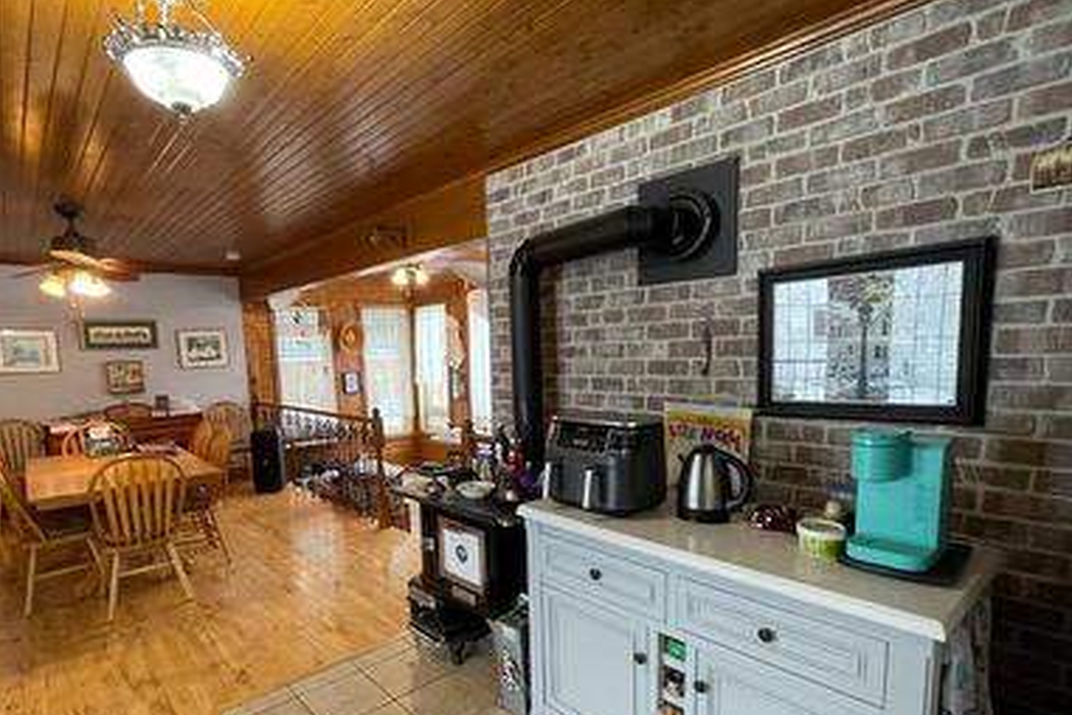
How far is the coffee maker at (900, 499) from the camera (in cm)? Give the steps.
Edge pixels: (897, 428), (898, 573)
Physical size ≈ 32.3 cm
Apparent size = √((898 - 897)² + (573 - 428)²) = 145 px
Focal length ≈ 590 px
Distance from the camera = focal length × physical size / apparent size = 590 × 32.3 / 145 = 131.4 cm
